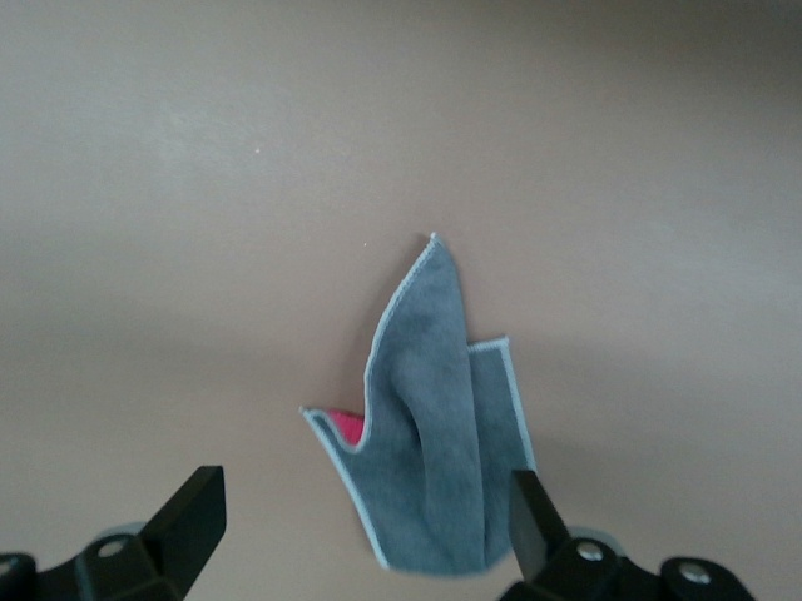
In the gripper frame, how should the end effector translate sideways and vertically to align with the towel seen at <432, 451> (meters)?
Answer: 0.033 right / 0.066 down
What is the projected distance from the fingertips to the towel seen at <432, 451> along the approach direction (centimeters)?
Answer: 17.3
